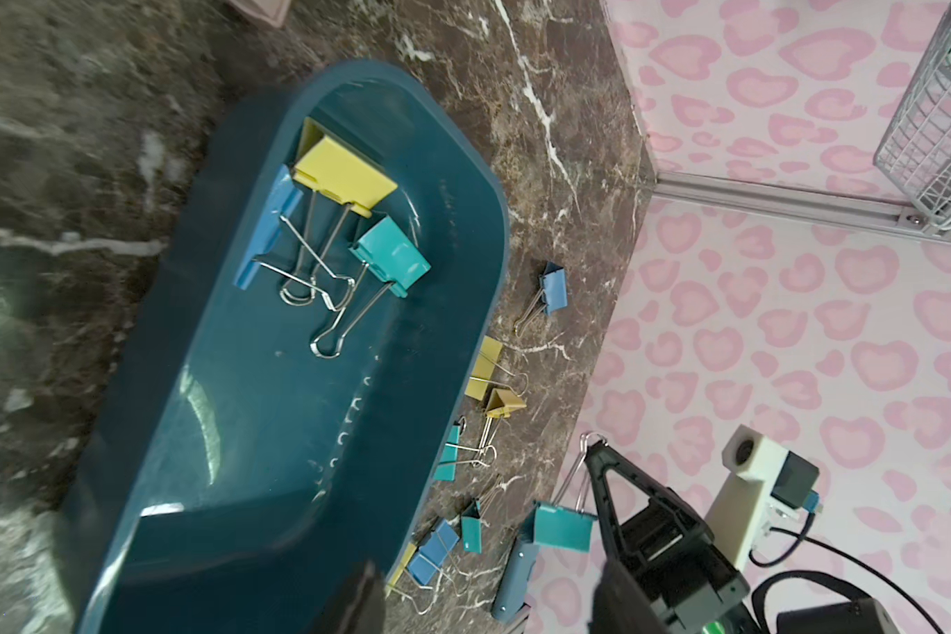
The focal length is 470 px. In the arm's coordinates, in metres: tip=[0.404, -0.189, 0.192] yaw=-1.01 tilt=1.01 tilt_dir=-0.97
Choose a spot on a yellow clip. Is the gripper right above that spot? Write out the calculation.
Yellow clip: pixel (333, 171)
Where the gripper would land: (120, 365)
Offset right in the image ≈ 0.104 m
Offset up in the image ≈ 0.053 m
Image right, in the arm's axes = (cos(yaw), sin(yaw)) = (cos(-1.01), sin(-1.01)) = (0.532, -0.847)
Image up, in the arm's axes = (-sin(yaw), cos(yaw)) = (0.847, 0.532)
Move = offset right × image right + offset up × image up = 0.104 × (0.532, -0.847) + 0.053 × (0.847, 0.532) = (0.100, -0.060) m
Target = tip + move = (0.404, -0.189) + (0.100, -0.060) = (0.504, -0.249) m
Distance to move = √(0.100² + (-0.060)²) = 0.117 m
Lined up (within 0.02 m)? 0.117 ≥ 0.02, so no
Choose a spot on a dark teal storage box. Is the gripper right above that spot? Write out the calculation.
Dark teal storage box: pixel (255, 471)
Where the gripper would land: (120, 365)
Offset right in the image ≈ 0.044 m
Offset up in the image ≈ -0.086 m
Image right, in the arm's axes = (cos(yaw), sin(yaw)) = (cos(-1.01), sin(-1.01)) = (0.532, -0.847)
Image up, in the arm's axes = (-sin(yaw), cos(yaw)) = (0.847, 0.532)
Move = offset right × image right + offset up × image up = 0.044 × (0.532, -0.847) + (-0.086) × (0.847, 0.532) = (-0.049, -0.083) m
Target = tip + move = (0.404, -0.189) + (-0.049, -0.083) = (0.355, -0.272) m
Distance to move = √((-0.049)² + (-0.083)²) = 0.096 m
Lined up (within 0.02 m)? 0.096 ≥ 0.02, so no
